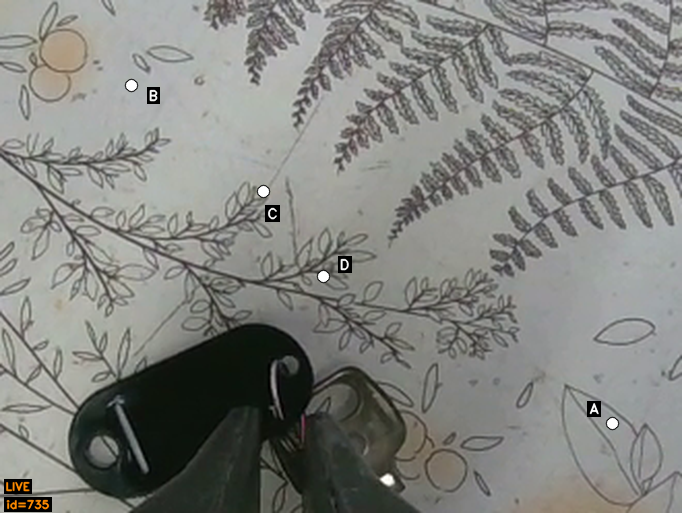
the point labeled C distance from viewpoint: 0.165 metres
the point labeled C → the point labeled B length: 0.035 metres
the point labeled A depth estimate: 0.161 metres
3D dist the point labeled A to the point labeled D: 0.064 metres
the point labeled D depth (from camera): 0.162 metres
